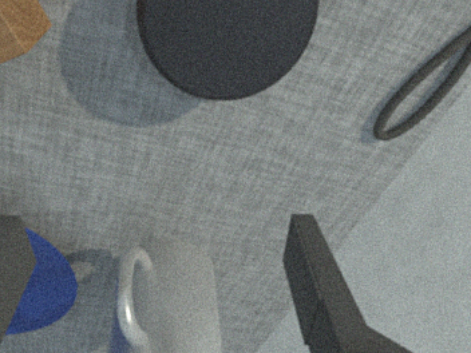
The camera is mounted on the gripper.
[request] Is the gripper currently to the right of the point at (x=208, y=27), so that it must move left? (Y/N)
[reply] N
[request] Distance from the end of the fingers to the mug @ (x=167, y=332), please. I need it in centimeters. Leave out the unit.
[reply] 16.0
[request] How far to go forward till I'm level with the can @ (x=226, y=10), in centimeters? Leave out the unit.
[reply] 10.4
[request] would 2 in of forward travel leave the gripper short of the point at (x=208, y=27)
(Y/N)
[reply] Y
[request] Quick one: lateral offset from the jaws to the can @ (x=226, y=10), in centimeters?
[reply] 2.6 right
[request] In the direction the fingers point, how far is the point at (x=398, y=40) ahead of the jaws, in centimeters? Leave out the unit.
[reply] 14.3
